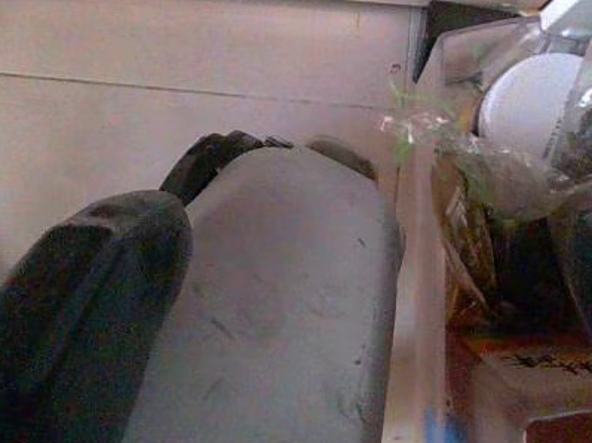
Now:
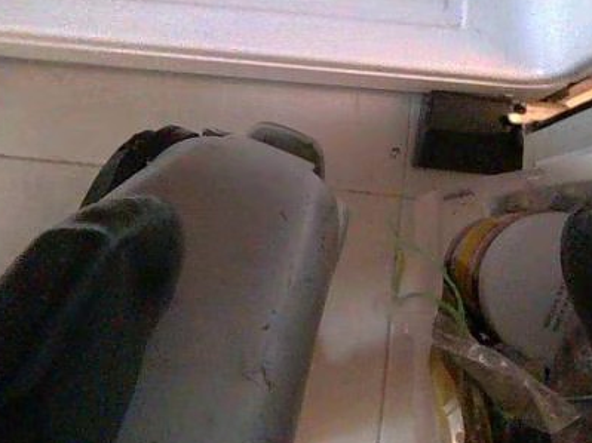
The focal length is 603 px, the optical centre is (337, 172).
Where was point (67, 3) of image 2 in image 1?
out of view
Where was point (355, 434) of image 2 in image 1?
hidden
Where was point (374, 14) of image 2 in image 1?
out of view
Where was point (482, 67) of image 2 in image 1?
out of view
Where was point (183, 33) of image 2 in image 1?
out of view
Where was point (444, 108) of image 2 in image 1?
[443, 21]
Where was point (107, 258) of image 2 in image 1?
on the gripper
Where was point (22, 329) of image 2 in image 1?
on the gripper
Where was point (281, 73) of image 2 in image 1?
out of view
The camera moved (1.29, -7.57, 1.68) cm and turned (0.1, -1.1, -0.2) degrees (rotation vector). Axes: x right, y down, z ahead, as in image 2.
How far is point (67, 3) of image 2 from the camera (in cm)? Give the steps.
Match in image 1: out of view, so can't triangulate
Depth ≈ 44.3 cm
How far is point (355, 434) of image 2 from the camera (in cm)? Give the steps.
Match in image 1: hidden, so can't triangulate
Depth ≈ 56.9 cm
